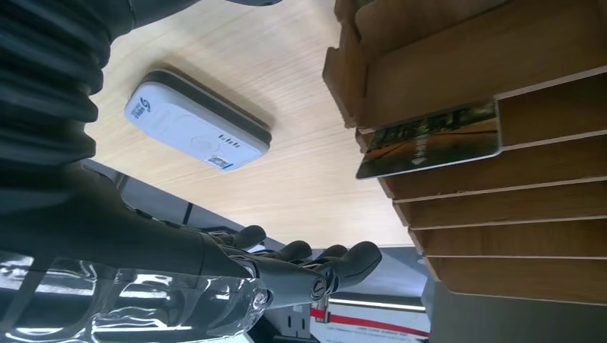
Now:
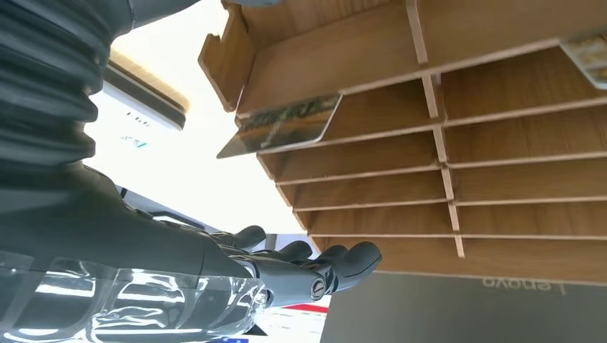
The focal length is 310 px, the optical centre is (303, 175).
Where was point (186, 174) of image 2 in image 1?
[262, 191]
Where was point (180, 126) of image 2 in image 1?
[268, 144]
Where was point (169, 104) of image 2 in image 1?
[256, 124]
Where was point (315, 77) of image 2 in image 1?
[455, 83]
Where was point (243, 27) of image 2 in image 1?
[355, 38]
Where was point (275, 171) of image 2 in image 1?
[395, 189]
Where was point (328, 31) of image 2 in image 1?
[458, 32]
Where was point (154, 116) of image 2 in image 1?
[244, 137]
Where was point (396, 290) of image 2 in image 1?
[513, 316]
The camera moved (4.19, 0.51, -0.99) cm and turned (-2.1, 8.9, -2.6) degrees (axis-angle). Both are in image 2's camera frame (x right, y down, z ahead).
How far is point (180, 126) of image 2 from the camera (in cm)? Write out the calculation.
Same point in image 1: (268, 144)
Lens distortion: small
Corrected for the turn = (268, 144) rotated by (2.1, -8.9, 2.6) degrees = (219, 129)
Disparity in x = 219 - 180 = 39 px
Pixels from centre = 219 - 303 = -84 px
Depth = (focal length * move right - pixels from centre * move ahead) / disparity = (310 * 4.19 - (-84) * (-0.99)) / 39 = (1298.9 - 83.16) / 39 = 1215.74 / 39 = 31.2 cm
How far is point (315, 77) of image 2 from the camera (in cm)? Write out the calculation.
Same point in image 1: (455, 83)
Lens distortion: small
Corrected for the turn = (455, 83) rotated by (2.1, -8.9, 2.6) degrees = (404, 82)
Disparity in x = 404 - 315 = 89 px
Pixels from centre = 404 - 303 = 101 px
Depth = (focal length * move right - pixels from centre * move ahead) / disparity = (310 * 4.19 - 101 * (-0.99)) / 89 = (1298.9 - (-99.99)) / 89 = 1398.89 / 89 = 15.7 cm
